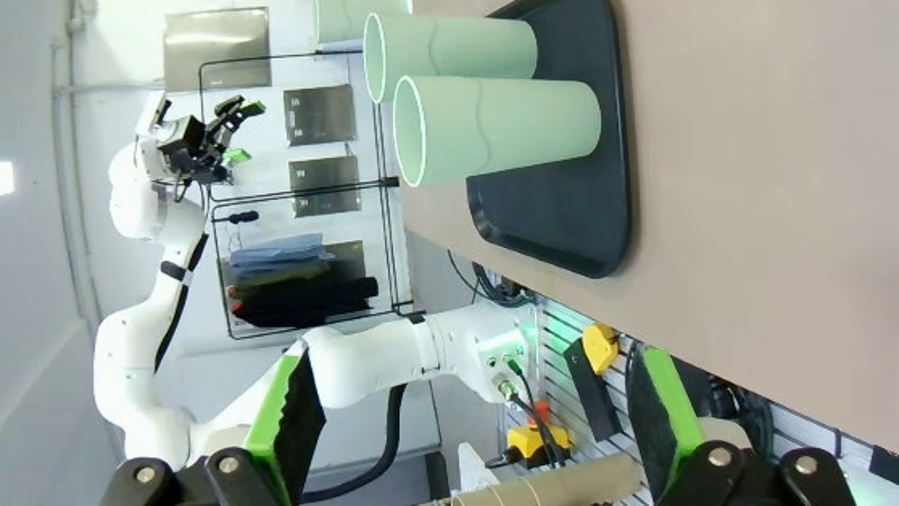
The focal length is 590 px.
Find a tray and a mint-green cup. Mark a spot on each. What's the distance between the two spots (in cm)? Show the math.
Tray: at (561, 215), depth ~ 55.8 cm
Mint-green cup: at (461, 126), depth ~ 42.5 cm
Offset across the image ~ 11.7 cm
Depth offset = 55.8 - 42.5 = 13.3 cm
Total distance = sqrt(offset across the image**2 + depth offset**2) = sqrt(11.7**2 + 13.3**2) = 17.7 cm
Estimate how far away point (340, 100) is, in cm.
420.0
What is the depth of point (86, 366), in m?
3.31
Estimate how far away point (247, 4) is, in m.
3.90
